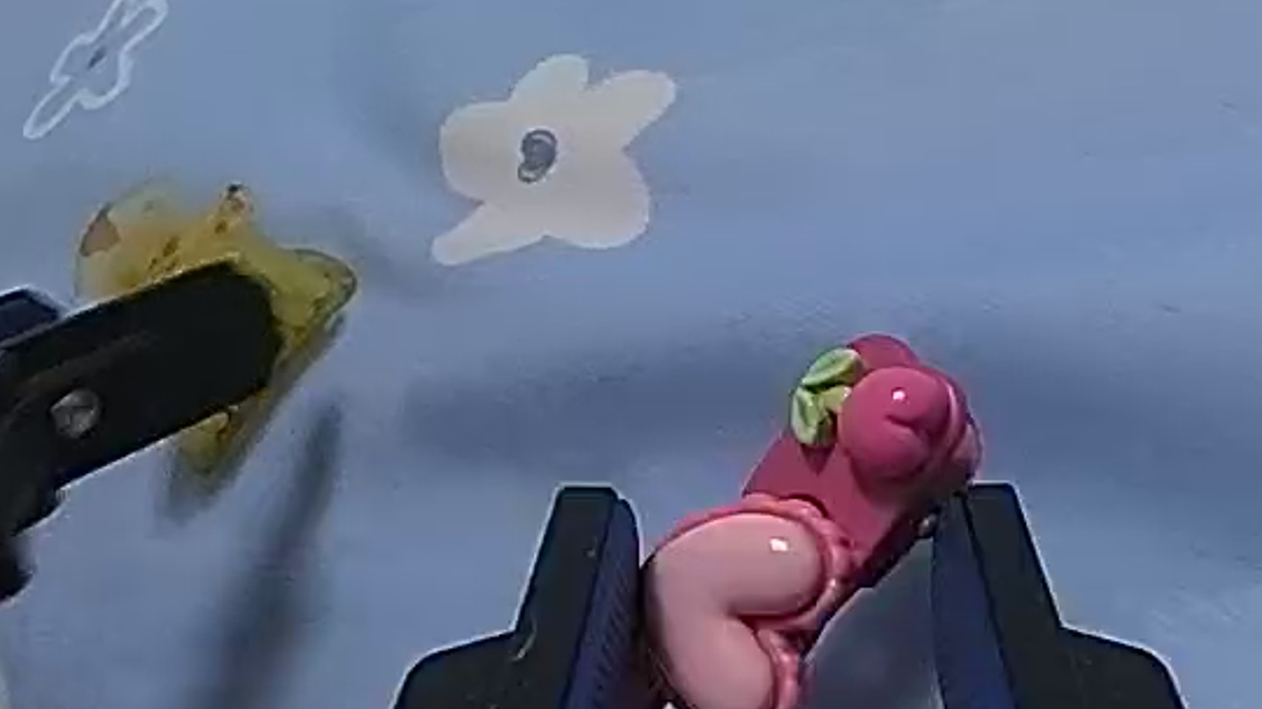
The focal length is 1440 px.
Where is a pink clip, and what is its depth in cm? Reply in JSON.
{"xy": [878, 448], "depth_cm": 12.0}
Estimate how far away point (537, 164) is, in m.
0.202
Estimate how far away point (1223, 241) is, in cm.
14.2
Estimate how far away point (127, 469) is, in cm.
21.2
